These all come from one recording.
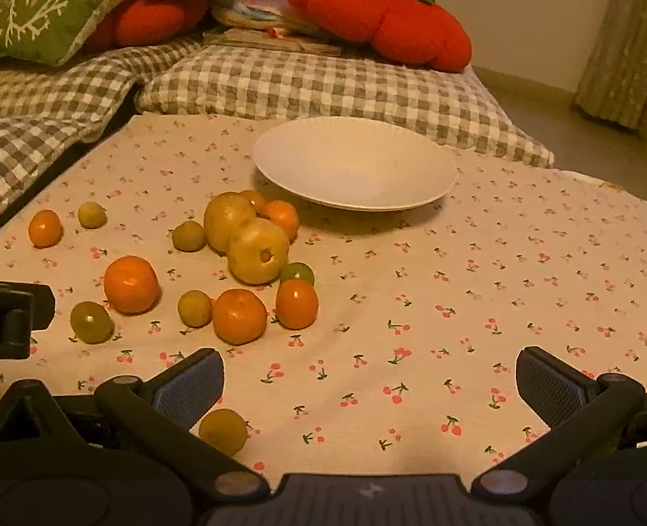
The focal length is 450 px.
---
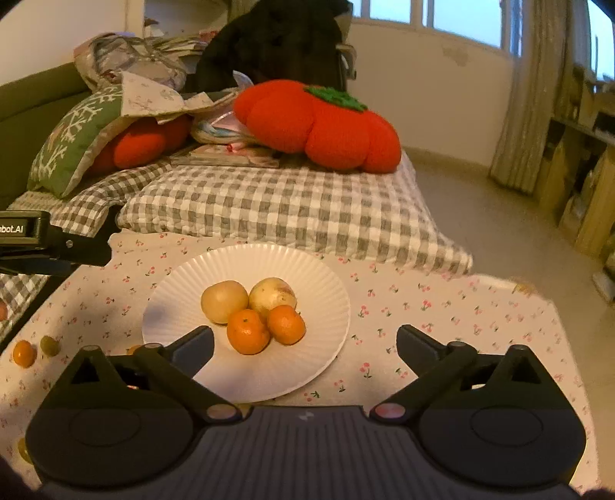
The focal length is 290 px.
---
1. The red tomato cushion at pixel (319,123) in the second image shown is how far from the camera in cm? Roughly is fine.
45 cm
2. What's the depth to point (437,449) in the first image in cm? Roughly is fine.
25 cm
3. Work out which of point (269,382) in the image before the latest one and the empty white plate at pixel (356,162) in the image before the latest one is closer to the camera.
point (269,382) in the image before the latest one
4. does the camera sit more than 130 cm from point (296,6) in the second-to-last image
no
